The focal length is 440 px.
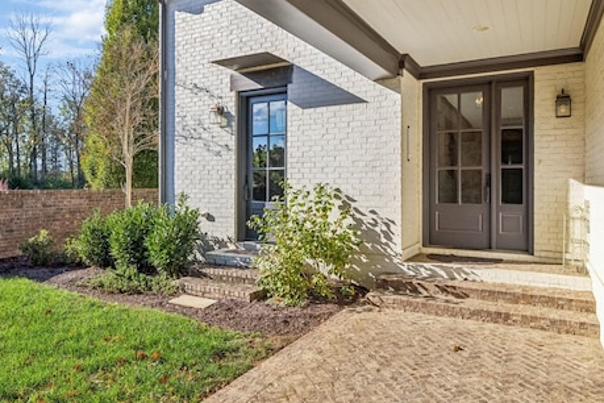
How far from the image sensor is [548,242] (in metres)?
5.50

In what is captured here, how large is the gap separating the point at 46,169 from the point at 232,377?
15.6m

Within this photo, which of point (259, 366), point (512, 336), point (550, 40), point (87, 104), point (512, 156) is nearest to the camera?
point (259, 366)

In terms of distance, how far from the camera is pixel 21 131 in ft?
48.8

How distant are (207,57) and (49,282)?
3.97 metres

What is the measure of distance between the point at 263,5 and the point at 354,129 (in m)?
2.72

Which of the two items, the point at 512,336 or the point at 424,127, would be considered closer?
the point at 512,336

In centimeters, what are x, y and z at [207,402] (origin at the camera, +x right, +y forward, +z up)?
(-60, 278, -126)

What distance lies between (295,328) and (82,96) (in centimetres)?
1321

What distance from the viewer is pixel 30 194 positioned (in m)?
8.06

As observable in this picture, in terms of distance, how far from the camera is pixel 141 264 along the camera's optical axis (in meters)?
6.19

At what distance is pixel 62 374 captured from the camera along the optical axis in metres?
3.11

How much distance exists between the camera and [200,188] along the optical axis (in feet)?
21.7

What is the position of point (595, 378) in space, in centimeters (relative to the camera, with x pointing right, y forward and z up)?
(201, 311, -121)

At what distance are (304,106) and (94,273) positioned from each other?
391 cm

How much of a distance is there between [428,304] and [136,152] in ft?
25.4

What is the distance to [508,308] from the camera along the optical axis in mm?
4310

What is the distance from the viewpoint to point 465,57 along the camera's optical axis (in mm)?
5457

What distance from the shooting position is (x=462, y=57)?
215 inches

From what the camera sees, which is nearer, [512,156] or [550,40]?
[550,40]

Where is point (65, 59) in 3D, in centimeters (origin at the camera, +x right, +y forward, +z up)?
(-798, 1422, 477)

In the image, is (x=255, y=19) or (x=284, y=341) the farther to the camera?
(x=255, y=19)

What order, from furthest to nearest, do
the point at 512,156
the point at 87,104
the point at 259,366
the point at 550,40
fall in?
the point at 87,104
the point at 512,156
the point at 550,40
the point at 259,366
